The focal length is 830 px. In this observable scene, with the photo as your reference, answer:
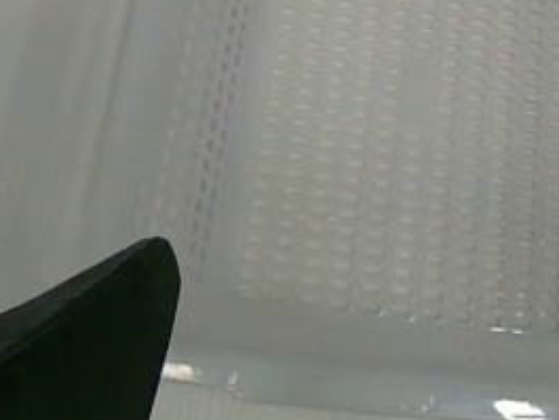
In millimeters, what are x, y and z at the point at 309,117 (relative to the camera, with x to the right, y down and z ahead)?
(16, -50, 446)

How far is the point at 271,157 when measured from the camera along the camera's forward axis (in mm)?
441

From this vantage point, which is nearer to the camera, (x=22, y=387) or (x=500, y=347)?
(x=22, y=387)

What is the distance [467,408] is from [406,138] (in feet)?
0.57

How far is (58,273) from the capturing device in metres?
0.43

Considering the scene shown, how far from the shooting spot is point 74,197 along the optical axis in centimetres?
44.4

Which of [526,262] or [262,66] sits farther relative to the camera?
[262,66]

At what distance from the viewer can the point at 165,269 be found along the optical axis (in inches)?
5.87

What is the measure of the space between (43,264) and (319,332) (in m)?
0.14

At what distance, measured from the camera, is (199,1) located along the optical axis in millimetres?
395

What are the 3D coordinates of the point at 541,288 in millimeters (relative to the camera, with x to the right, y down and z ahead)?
(136, 41, 416)

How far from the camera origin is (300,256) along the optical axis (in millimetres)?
427

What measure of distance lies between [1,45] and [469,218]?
0.27m

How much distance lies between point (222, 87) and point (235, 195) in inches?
2.18

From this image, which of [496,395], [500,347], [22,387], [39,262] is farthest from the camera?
[39,262]

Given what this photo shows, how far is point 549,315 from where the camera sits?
0.41 meters

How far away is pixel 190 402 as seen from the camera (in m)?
0.42

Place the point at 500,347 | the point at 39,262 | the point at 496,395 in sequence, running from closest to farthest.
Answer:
the point at 496,395 < the point at 500,347 < the point at 39,262

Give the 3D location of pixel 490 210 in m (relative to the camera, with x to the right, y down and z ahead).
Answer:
(0.112, 0.000, 0.428)

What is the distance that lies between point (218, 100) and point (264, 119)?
31 millimetres

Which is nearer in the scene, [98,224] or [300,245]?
[98,224]

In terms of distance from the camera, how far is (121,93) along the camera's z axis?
1.154 ft

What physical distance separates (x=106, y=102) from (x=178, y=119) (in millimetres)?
86
